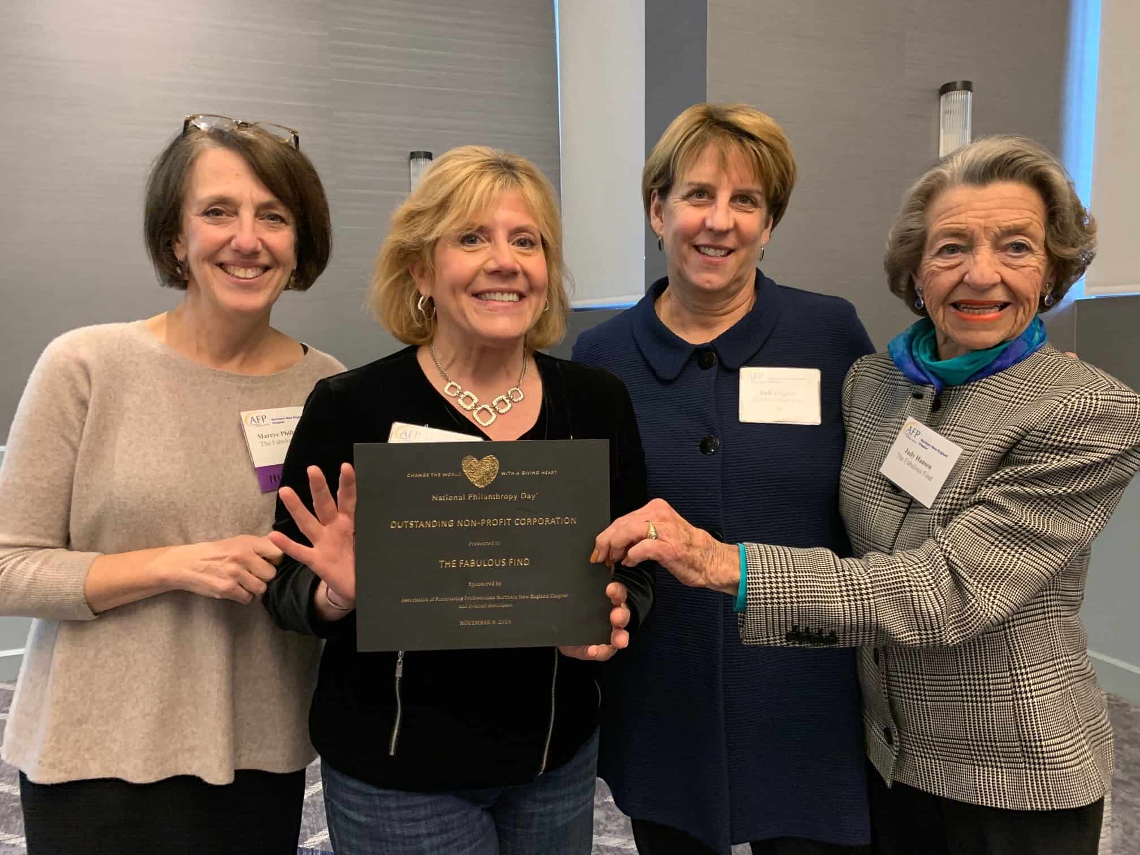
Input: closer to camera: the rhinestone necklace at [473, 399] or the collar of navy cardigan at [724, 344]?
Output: the rhinestone necklace
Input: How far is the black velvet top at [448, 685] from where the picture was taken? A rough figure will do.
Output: approx. 1103 millimetres
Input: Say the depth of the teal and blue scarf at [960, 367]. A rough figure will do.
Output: approx. 1169 millimetres
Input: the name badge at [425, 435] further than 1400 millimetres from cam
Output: no
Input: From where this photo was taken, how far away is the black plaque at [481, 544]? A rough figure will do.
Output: approx. 1019 millimetres
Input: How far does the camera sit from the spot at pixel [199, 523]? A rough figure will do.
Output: approx. 1159 millimetres
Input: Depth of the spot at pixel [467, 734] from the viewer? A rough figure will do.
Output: approx. 1089 millimetres
